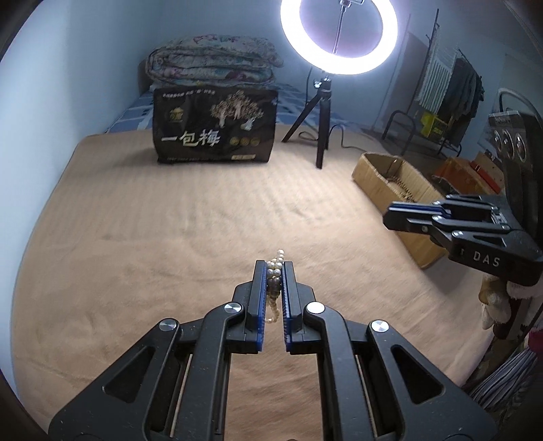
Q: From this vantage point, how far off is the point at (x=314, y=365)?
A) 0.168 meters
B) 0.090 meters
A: A
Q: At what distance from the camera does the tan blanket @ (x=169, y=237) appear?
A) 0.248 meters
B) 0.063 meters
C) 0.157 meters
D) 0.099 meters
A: A
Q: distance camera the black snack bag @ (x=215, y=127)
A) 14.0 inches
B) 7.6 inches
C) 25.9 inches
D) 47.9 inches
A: A
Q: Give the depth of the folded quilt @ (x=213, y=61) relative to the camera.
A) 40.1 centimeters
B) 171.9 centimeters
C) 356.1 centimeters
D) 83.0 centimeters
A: D
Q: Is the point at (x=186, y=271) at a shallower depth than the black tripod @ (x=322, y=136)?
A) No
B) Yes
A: B
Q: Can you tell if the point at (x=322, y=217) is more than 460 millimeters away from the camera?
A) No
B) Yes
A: A
